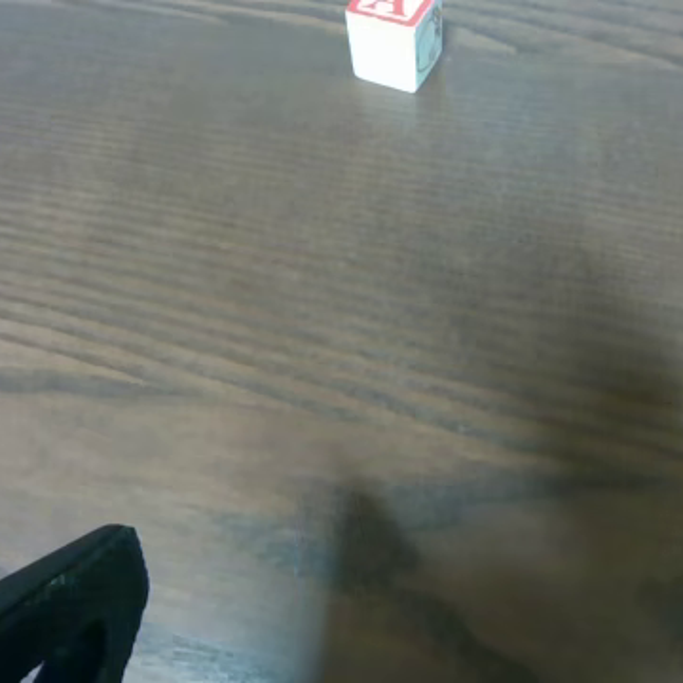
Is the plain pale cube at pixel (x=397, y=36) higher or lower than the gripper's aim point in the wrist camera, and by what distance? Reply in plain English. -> Seen from the wrist camera, the plain pale cube at pixel (x=397, y=36) sits off the gripper axis vertically, at 7.4 cm up.
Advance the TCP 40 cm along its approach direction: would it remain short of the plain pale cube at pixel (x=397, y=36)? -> No.
